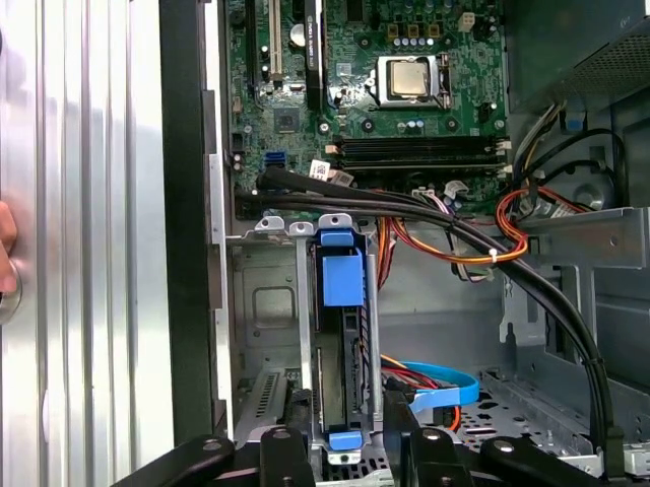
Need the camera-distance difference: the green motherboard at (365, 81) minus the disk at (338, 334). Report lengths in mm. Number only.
140
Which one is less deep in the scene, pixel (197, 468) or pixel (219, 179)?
pixel (197, 468)
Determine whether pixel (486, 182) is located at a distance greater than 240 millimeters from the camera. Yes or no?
Yes.
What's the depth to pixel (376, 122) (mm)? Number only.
353
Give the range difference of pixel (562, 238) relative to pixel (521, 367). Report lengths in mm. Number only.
-62
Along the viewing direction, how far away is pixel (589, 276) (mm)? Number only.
259
